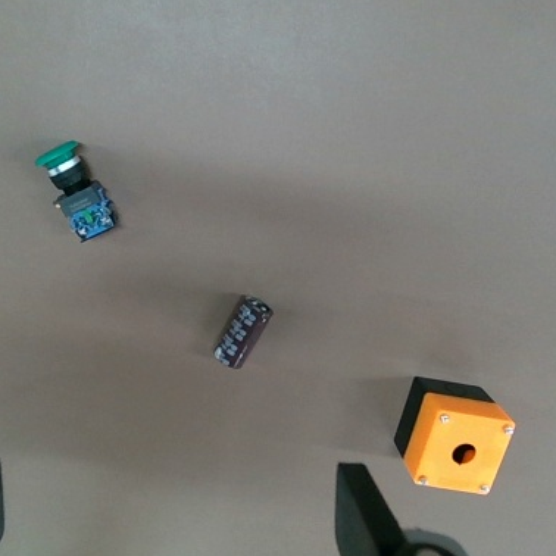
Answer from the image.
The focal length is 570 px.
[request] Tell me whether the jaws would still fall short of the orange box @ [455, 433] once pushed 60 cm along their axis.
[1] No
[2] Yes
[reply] 1
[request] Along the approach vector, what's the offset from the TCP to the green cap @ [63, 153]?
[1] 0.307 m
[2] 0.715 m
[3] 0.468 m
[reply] 1
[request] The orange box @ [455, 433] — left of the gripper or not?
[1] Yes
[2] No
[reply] 2
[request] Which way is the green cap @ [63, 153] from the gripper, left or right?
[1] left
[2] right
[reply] 1
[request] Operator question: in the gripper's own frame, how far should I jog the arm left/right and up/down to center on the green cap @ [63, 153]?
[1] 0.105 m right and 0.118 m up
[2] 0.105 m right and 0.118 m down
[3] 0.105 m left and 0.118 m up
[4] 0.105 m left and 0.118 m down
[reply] 3
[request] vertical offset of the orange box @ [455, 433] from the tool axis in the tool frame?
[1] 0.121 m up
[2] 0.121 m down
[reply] 2
